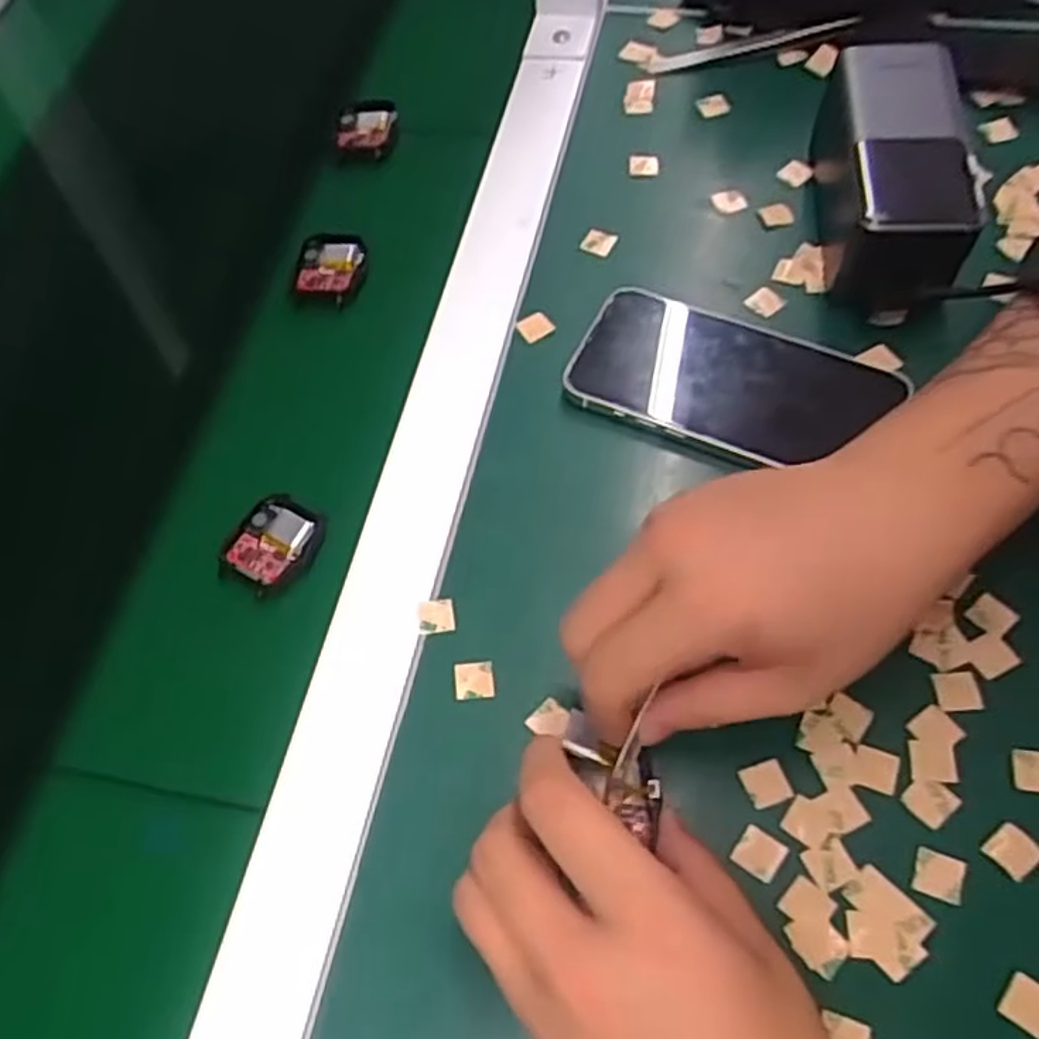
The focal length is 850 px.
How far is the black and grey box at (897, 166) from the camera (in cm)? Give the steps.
Edge pixels: (849, 46), (903, 320)
Actual span across the line of sight ~ 13.6 cm
Span in pixels = sqrt((903 - 849)**2 + (320 - 46)**2) = 279 px
Distance from the camera = focal length * actual span / span in pixels = 850 * 13.6 / 279 = 41.4 cm
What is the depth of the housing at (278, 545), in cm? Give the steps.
Edge pixels: (298, 502), (248, 586)
Actual span across the line of sight ~ 4.4 cm
Span in pixels = sqrt((298 - 248)**2 + (586 - 502)**2) = 98 px
Distance from the camera = focal length * actual span / span in pixels = 850 * 4.4 / 98 = 38.2 cm
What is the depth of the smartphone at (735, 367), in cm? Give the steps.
Edge pixels: (583, 338), (867, 429)
Actual span across the line of sight ~ 13.9 cm
Span in pixels = sqrt((867 - 583)**2 + (429 - 338)**2) = 298 px
Distance from the camera = focal length * actual span / span in pixels = 850 * 13.9 / 298 = 39.6 cm
